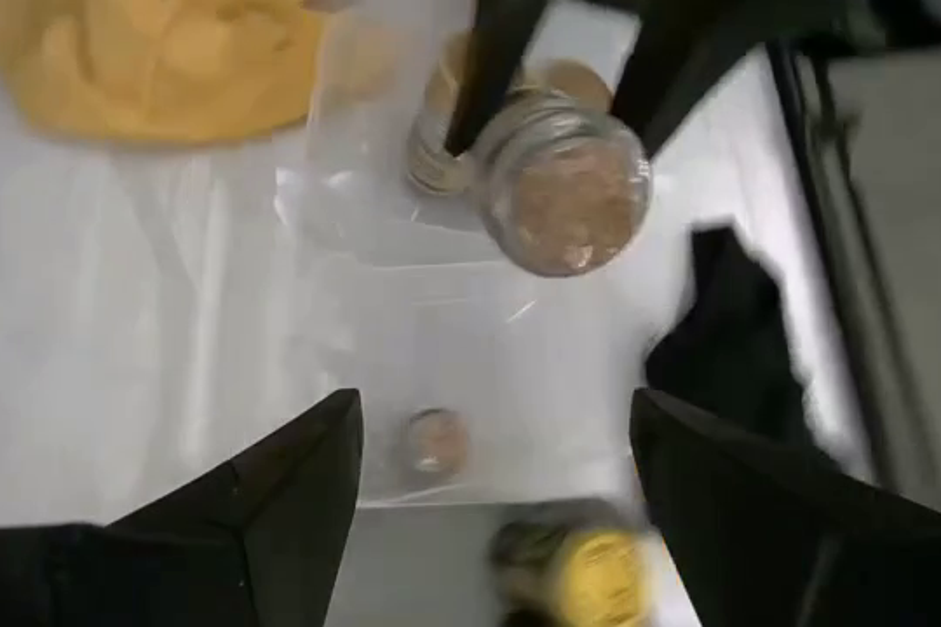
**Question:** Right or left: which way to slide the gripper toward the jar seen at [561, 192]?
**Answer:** Right, I think.

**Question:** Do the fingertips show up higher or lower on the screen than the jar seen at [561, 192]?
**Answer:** In the photo, the fingertips appear lower than the jar seen at [561, 192].

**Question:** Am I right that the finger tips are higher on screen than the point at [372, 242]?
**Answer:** No.

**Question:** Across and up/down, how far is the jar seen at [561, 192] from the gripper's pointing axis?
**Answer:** You'd move 0.013 m right and 0.038 m up.

